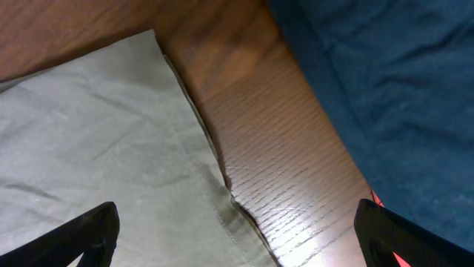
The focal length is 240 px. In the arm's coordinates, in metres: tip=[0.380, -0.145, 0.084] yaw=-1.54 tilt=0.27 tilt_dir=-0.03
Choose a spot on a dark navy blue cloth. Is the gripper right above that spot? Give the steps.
Dark navy blue cloth: at (382, 51)
Spot straight below the gripper: (233, 157)
Error right in the picture ≈ 0.100 m
Error up in the picture ≈ 0.077 m
Picture right, in the arm's axes = (cos(yaw), sin(yaw)) = (cos(-1.54), sin(-1.54)) = (0.031, -1.000)
Picture up, in the arm's axes = (-sin(yaw), cos(yaw)) = (1.000, 0.031)
Move = error right × picture right + error up × picture up = 0.100 × (0.031, -1.000) + 0.077 × (1.000, 0.031) = (0.080, -0.098) m
New position = tip + move = (0.380, -0.145) + (0.080, -0.098) = (0.460, -0.243) m
Distance to move = √(0.080² + (-0.098)²) = 0.127 m
Lined up (within 0.02 m)? 0.127 ≥ 0.02, so no
